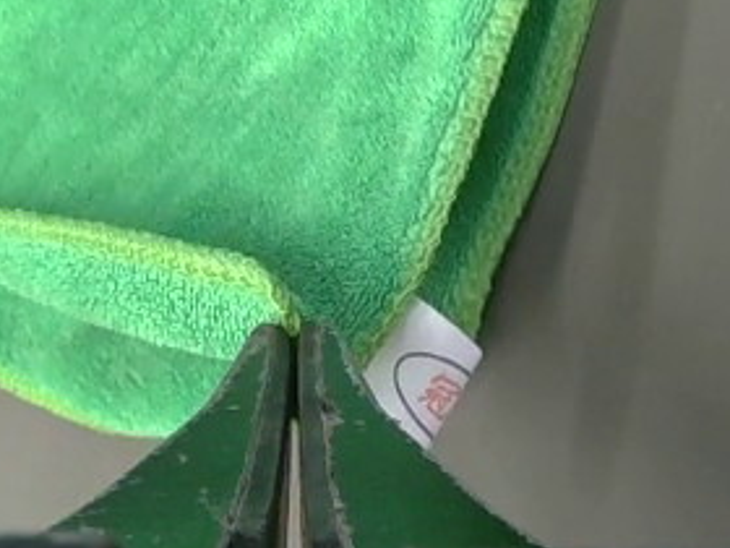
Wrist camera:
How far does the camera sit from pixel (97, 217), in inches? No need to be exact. 9 in
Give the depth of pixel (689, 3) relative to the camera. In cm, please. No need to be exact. 17 cm
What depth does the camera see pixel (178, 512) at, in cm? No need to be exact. 8 cm
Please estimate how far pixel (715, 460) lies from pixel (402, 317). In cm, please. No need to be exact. 5 cm
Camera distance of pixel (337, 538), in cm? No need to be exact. 8 cm
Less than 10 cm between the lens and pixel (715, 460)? no
